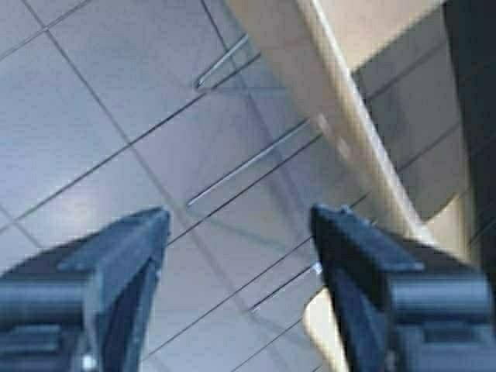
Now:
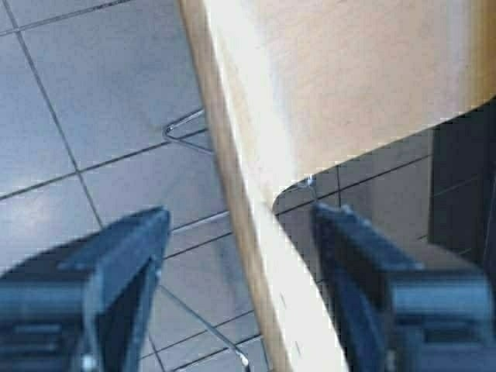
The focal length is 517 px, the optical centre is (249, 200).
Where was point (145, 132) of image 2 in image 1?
[178, 92]
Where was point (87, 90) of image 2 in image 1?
[119, 67]
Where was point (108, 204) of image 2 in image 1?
[164, 170]
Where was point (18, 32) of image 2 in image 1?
[47, 30]
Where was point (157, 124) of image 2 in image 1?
[188, 81]
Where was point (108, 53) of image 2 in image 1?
[127, 28]
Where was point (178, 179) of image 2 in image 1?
[218, 129]
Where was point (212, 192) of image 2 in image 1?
[252, 133]
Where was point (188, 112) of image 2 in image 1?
[213, 62]
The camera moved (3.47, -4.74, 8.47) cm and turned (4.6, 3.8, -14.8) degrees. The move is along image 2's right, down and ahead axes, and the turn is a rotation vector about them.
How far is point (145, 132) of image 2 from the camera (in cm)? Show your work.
In image 1: (178, 92)
Lens distortion: small
Without the rotation = (178, 92) rotated by (-4.6, -3.8, 14.8) degrees = (169, 115)
Parallax in x = 169 - 145 = 24 px
Pixels from centre = 169 - 249 = -80 px
Depth = (focal length * move right - pixels from centre * move ahead) / parallax = (517 * 3.47 - (-80) * 8.47) / 24 = (1793.99 - (-677.6)) / 24 = 2471.59 / 24 = 103.0 cm
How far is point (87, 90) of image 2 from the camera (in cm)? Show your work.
In image 1: (119, 67)
Lens distortion: small
Without the rotation = (119, 67) rotated by (-4.6, -3.8, 14.8) degrees = (118, 75)
Parallax in x = 118 - 87 = 31 px
Pixels from centre = 118 - 249 = -131 px
Depth = (focal length * move right - pixels from centre * move ahead) / parallax = (517 * 3.47 - (-131) * 8.47) / 31 = (1793.99 - (-1109.57)) / 31 = 2903.56 / 31 = 93.7 cm
